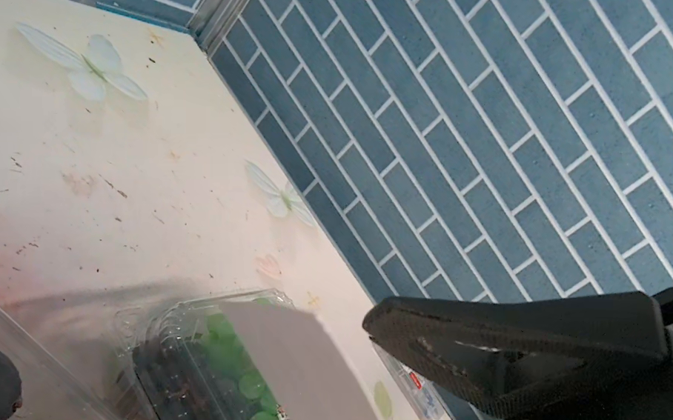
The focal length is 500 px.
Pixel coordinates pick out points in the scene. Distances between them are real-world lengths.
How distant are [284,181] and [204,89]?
140 millimetres

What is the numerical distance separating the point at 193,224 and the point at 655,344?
471 mm

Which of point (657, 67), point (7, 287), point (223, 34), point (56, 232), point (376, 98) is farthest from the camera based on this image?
point (223, 34)

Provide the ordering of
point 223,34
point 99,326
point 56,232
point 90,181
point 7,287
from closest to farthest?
point 7,287, point 99,326, point 56,232, point 90,181, point 223,34

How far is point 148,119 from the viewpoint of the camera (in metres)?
0.58

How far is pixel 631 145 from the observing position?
54.6 cm

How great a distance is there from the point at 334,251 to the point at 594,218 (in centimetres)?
33.6

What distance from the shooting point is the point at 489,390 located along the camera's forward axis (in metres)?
0.14

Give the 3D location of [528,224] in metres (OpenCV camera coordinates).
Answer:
(0.243, 0.019, 0.614)

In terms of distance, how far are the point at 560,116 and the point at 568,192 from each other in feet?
0.27

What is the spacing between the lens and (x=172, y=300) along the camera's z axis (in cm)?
45.0

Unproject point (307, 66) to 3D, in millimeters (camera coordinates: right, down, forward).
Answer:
(-34, -173, 743)

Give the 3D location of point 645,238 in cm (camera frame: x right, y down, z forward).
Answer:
(36.2, 3.0, 54.5)

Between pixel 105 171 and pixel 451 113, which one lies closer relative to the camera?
pixel 105 171

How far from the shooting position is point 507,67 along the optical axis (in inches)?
24.02

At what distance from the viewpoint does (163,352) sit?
0.33 meters

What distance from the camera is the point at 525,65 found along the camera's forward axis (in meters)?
0.60

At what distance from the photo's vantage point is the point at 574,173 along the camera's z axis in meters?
0.58

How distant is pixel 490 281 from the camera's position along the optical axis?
0.65m

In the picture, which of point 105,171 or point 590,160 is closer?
point 105,171

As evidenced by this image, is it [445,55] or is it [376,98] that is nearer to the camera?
[445,55]

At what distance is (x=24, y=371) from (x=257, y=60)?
57.4 cm

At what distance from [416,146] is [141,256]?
0.37 metres
